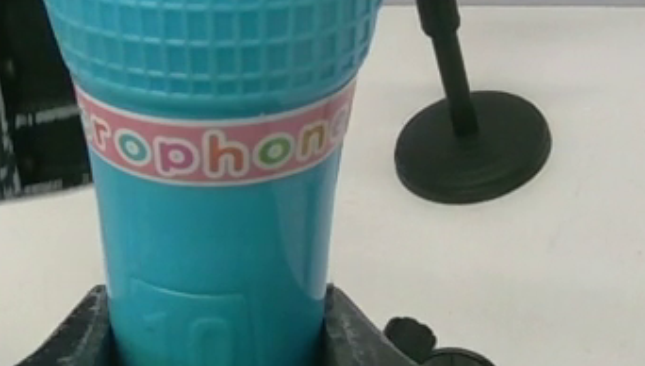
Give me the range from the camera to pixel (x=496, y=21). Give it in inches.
About 29 in from the camera.
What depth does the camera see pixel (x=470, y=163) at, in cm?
58 cm.
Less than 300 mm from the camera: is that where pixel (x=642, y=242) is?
No
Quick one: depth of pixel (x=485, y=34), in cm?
It's roughly 72 cm from the lens.
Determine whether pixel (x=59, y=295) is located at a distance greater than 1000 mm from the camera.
No
